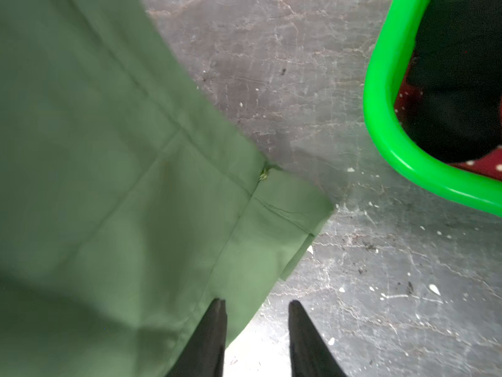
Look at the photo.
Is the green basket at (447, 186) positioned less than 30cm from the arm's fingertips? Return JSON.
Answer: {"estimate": true}
